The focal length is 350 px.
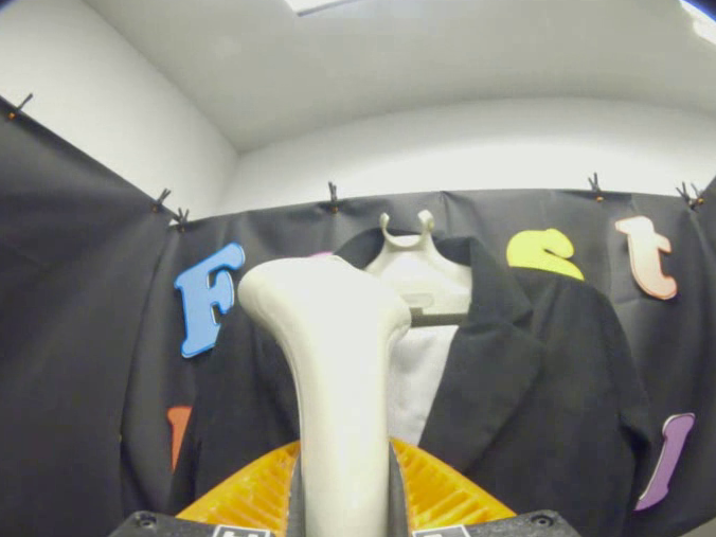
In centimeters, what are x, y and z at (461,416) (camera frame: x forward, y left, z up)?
(20.0, -6.9, -10.9)

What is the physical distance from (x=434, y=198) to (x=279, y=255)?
495mm

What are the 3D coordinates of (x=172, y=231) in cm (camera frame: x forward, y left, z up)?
(112.9, 66.9, 17.3)

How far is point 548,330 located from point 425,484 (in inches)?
8.07

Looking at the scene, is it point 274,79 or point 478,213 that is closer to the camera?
point 478,213

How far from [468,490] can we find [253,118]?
242.3 cm

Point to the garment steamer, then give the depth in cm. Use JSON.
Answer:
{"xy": [338, 425], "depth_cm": 11.0}

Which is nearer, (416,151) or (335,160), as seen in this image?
(416,151)

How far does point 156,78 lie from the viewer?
153.5 cm

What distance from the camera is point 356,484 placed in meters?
0.092

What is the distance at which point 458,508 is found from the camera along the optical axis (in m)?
0.073

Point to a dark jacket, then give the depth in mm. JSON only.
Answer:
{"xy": [544, 393], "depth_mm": 209}

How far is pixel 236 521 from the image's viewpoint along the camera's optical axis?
6.5 cm

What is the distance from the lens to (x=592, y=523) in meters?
0.128

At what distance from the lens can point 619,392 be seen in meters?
0.197

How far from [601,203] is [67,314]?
1.525 metres

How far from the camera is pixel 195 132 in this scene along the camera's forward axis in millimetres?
1912

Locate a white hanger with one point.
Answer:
(419, 271)

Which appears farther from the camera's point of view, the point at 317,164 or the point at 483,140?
the point at 317,164

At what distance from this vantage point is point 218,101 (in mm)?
1871
